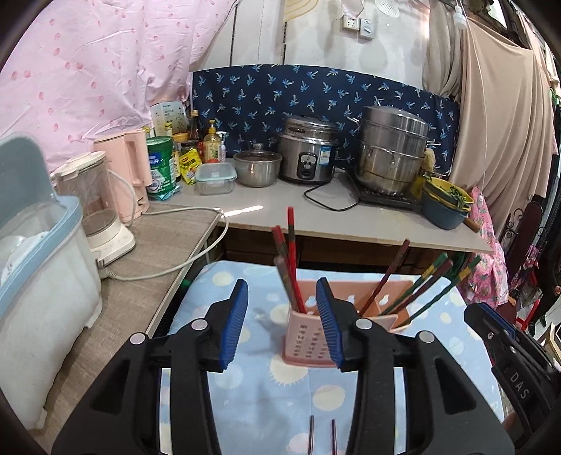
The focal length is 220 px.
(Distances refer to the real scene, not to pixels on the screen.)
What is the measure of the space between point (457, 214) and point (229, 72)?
3.902 ft

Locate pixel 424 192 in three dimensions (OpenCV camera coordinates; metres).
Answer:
(0.566, -0.137, 0.707)

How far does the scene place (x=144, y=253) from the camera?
0.402 meters

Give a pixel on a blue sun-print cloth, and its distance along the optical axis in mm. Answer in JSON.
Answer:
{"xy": [280, 402], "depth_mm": 242}

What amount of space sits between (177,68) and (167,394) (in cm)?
112.0

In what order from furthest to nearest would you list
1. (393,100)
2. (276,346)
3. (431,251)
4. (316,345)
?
1. (393,100)
2. (431,251)
3. (276,346)
4. (316,345)

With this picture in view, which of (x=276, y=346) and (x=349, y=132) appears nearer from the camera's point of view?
(x=276, y=346)

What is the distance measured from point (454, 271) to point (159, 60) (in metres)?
1.613

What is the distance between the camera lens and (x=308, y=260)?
0.774 metres

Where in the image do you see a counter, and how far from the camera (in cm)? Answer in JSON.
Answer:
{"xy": [315, 217], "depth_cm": 64.8}

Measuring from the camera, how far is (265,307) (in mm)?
401

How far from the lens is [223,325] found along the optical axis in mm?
78

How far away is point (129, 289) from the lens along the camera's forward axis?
31.5 centimetres

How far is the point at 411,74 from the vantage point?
82.5 cm

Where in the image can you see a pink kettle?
(122, 178)

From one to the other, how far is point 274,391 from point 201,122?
1.179 metres

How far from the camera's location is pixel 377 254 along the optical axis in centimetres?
73.9

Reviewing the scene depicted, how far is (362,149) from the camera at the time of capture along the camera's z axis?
74.0cm

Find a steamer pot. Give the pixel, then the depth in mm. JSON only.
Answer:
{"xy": [392, 146], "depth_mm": 644}

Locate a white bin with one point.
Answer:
(38, 298)

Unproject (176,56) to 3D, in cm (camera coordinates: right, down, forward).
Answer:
(-45.6, -74.0, 62.9)

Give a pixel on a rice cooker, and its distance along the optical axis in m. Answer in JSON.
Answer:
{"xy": [309, 150], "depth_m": 0.769}

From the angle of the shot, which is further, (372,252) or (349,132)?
(349,132)
